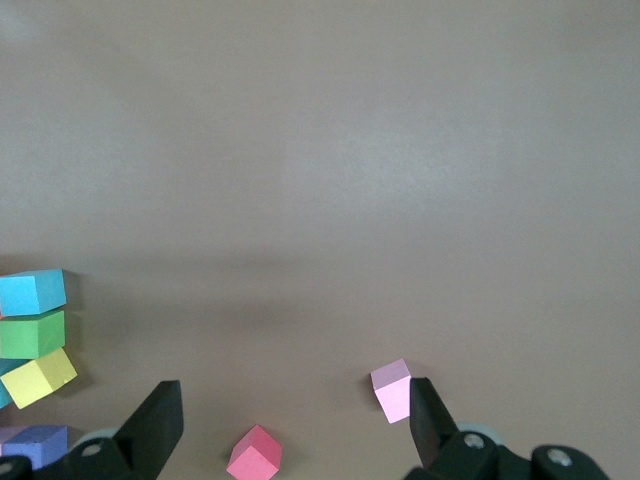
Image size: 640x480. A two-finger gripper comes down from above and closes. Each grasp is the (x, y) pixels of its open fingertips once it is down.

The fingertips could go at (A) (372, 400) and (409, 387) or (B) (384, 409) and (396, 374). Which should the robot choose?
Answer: A

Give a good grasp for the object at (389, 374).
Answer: [[372, 398], [408, 385]]

